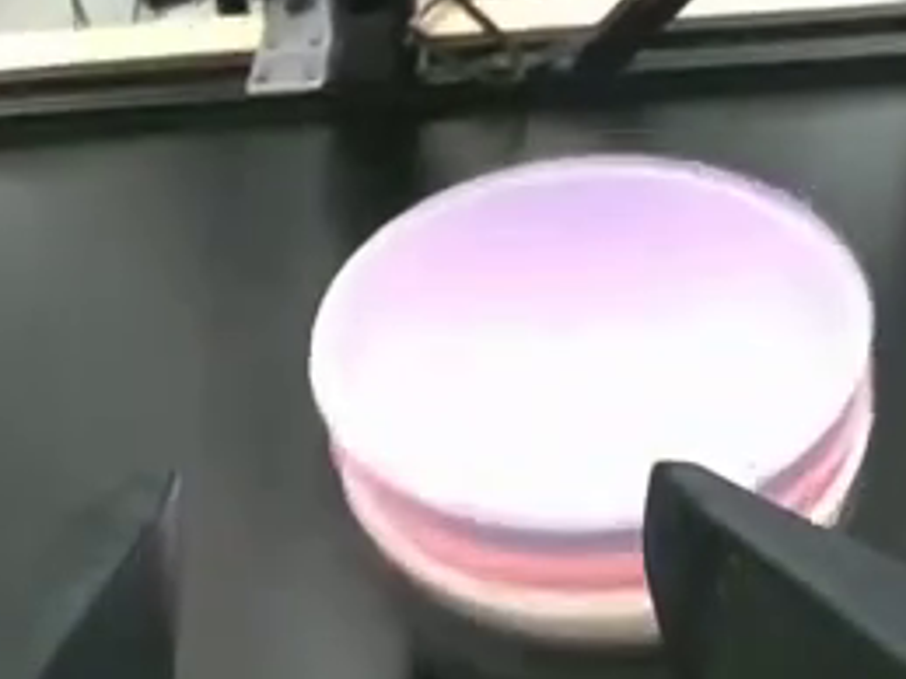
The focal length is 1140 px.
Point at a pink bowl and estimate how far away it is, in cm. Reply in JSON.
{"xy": [599, 320], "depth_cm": 36.3}
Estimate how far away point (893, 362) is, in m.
0.49
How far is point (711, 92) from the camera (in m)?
0.70
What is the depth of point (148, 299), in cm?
60.2
